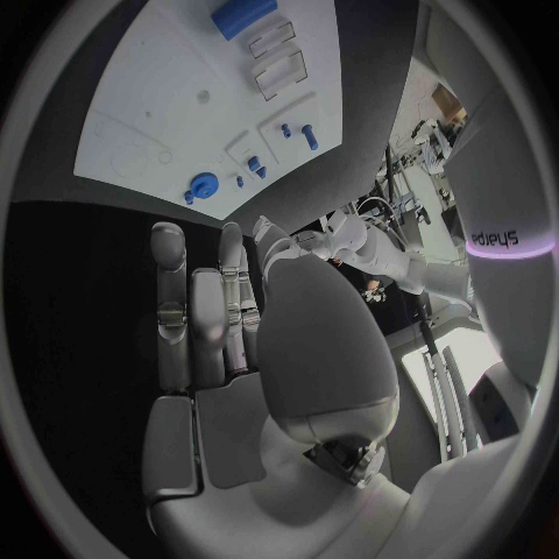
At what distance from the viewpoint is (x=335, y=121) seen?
0.252m

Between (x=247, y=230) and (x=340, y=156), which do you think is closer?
(x=340, y=156)

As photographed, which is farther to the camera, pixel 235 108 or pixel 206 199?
pixel 206 199

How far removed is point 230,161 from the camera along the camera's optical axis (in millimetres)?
267

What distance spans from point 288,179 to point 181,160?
0.287 m

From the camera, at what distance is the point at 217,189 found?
30.7 cm

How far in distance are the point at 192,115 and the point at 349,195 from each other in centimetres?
68.5

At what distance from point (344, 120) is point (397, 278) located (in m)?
0.441

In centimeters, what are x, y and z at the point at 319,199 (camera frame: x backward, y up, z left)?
(-59.1, 26.0, -17.8)

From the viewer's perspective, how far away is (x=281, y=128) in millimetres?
235

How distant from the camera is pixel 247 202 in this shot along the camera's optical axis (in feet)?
1.430

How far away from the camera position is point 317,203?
61.3 cm

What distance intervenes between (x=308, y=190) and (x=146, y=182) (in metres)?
0.466

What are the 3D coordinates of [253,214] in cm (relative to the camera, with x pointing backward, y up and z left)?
(-52.0, 17.9, 7.9)

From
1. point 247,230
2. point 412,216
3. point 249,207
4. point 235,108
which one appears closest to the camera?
point 235,108

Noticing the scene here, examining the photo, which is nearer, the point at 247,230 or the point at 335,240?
the point at 335,240

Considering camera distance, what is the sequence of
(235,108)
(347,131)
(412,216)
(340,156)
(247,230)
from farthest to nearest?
(412,216)
(247,230)
(340,156)
(347,131)
(235,108)

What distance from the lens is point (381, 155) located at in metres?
0.400

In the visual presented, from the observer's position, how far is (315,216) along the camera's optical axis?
0.733 meters

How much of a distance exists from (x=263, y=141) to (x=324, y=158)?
0.202 meters

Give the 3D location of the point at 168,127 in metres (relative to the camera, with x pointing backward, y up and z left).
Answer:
(-0.146, 0.169, 0.149)

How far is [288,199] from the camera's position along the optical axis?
20.11 inches

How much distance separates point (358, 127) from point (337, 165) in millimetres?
133
